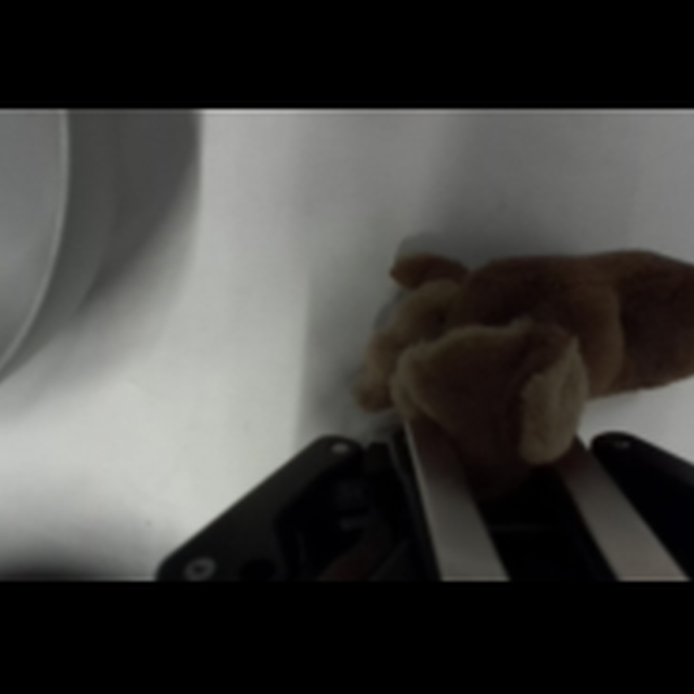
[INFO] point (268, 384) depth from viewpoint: 16.7 cm.
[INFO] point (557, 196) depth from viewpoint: 14.6 cm.
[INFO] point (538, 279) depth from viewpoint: 11.4 cm.
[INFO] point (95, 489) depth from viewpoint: 18.1 cm.
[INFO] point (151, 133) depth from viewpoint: 15.0 cm.
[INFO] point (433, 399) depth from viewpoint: 10.1 cm.
